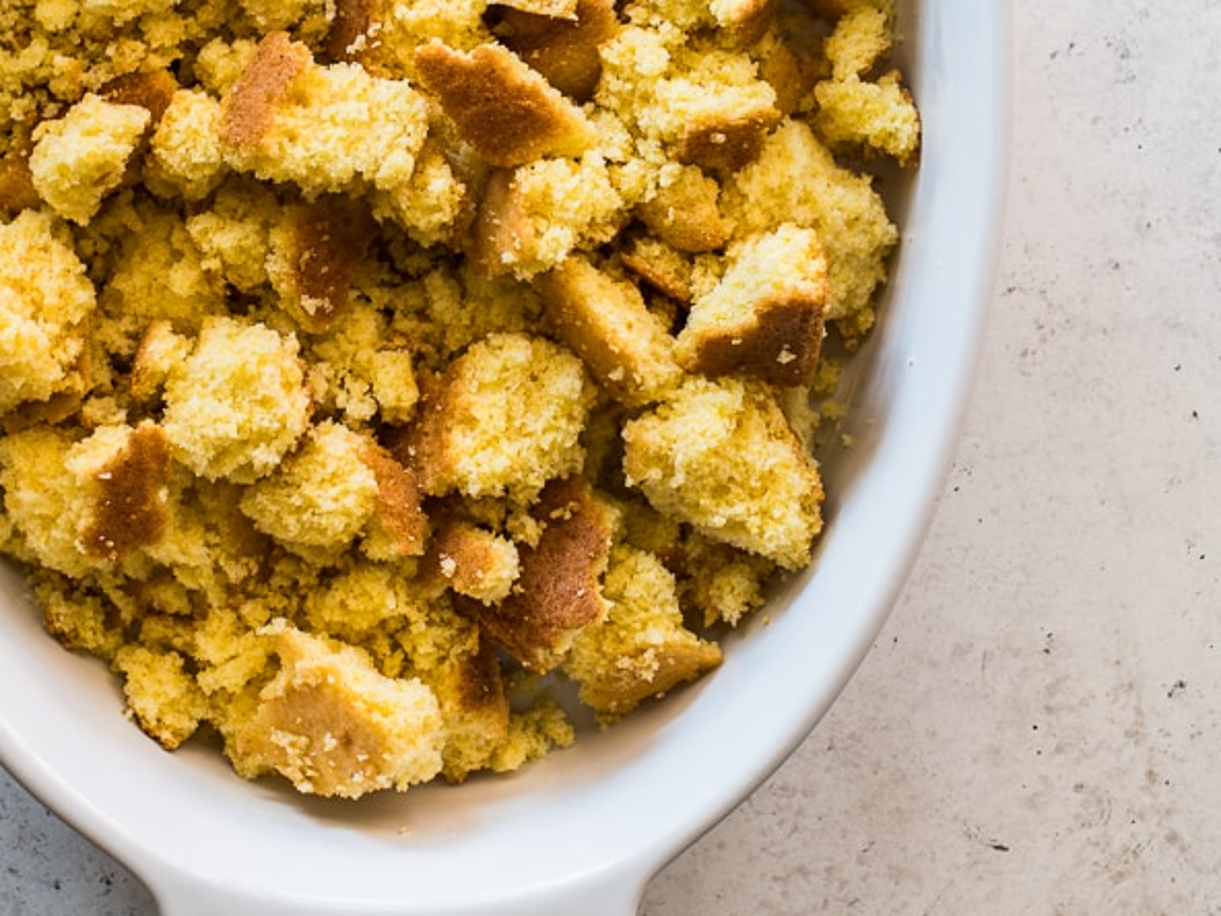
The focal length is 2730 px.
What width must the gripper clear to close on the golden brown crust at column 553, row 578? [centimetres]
1.6cm
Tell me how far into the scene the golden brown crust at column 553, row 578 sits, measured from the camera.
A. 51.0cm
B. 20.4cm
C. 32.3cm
A
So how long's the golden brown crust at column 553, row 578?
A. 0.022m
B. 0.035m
B
